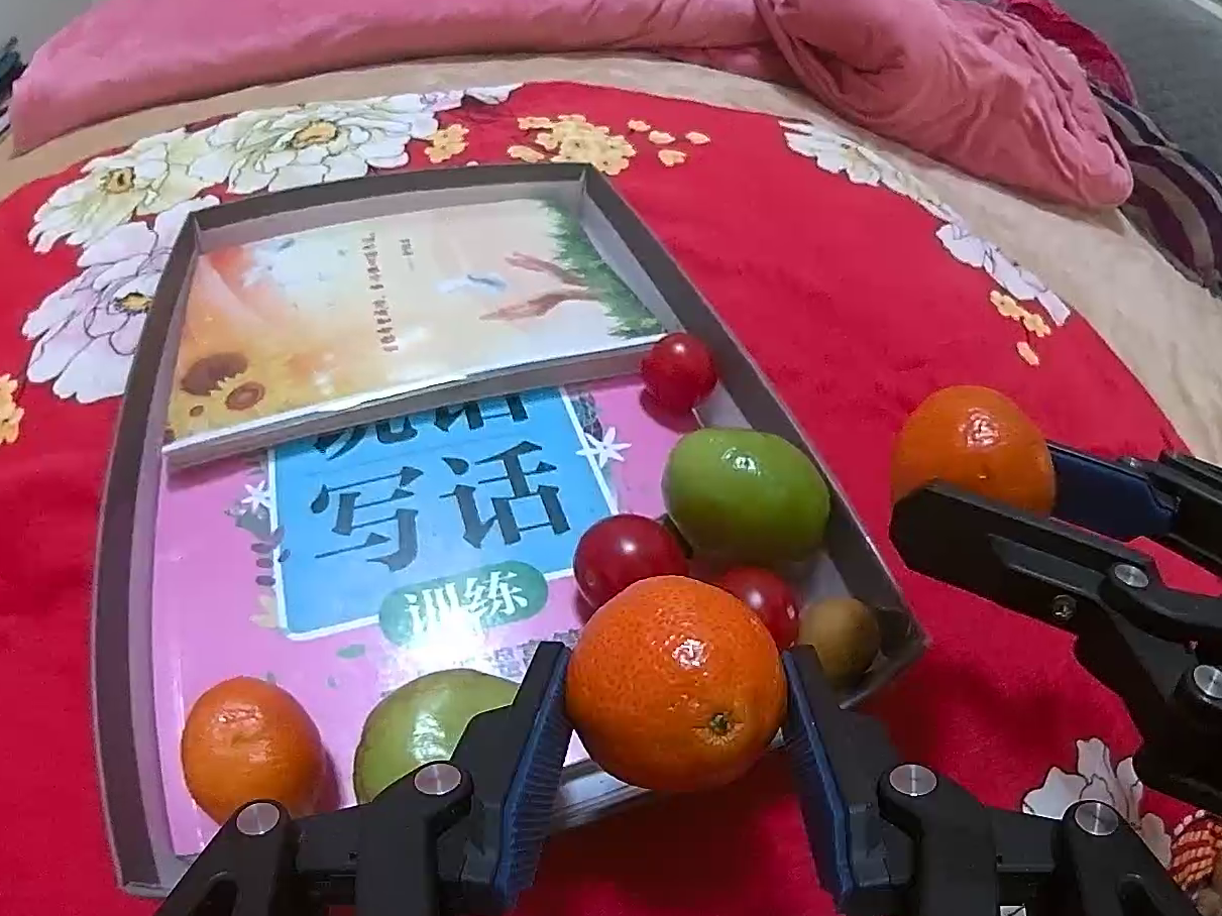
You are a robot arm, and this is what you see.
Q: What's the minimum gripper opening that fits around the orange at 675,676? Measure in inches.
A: It's about 1.5 inches across.
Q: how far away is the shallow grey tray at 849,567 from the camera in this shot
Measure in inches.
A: Roughly 7.6 inches from the viewpoint.
